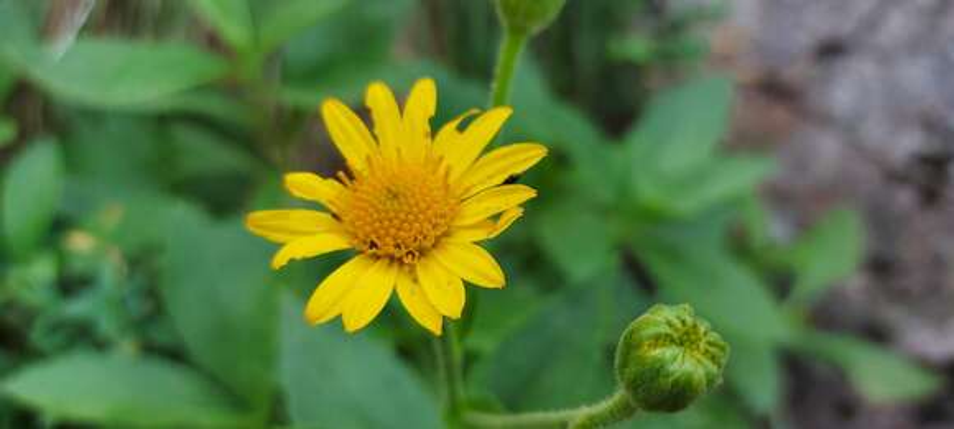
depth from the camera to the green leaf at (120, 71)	0.294 m.
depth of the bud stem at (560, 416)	0.211 m.
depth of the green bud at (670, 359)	0.193 m.
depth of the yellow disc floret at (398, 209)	0.211 m.
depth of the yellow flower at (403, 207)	0.211 m.
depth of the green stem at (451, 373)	0.222 m.
